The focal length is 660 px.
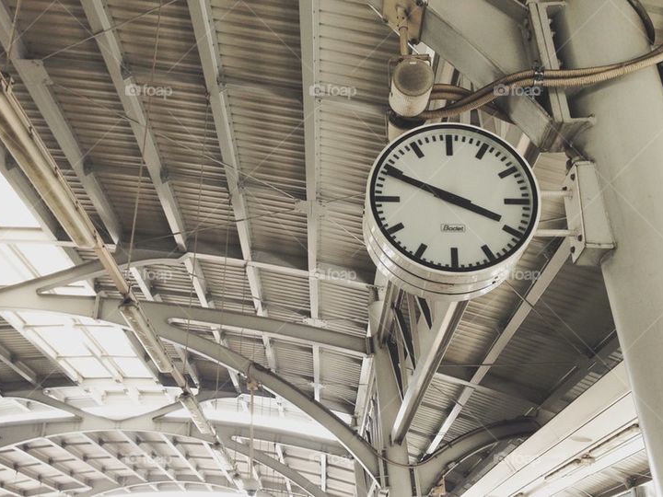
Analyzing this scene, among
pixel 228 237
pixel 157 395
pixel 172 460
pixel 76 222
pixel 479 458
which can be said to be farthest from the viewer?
pixel 172 460

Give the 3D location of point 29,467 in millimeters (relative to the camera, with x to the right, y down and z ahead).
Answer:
(-15443, 11165, 33245)

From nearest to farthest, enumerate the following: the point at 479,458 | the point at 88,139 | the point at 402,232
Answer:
1. the point at 402,232
2. the point at 88,139
3. the point at 479,458

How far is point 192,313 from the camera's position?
16480 mm

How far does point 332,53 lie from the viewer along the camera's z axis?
9.68 m

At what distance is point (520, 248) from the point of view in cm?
389

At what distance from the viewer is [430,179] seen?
416cm

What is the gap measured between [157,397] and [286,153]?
18.0 m

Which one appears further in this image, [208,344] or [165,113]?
[208,344]

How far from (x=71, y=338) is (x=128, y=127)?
12099mm

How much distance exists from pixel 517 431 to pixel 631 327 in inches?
464

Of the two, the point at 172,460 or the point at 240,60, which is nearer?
the point at 240,60

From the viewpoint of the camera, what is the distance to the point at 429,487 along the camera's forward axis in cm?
1491

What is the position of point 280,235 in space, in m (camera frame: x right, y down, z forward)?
(-1.16, -0.30, 14.96)

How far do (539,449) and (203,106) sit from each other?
8958 millimetres

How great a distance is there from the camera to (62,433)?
1065 inches

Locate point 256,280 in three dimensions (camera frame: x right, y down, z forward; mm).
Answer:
(-1891, 799, 16536)

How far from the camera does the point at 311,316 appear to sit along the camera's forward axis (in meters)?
17.4

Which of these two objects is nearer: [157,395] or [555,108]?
[555,108]

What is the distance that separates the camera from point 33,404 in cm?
2704

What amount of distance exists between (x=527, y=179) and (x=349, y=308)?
12.8 metres

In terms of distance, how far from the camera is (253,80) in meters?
10.8

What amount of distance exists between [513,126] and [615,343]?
7066mm
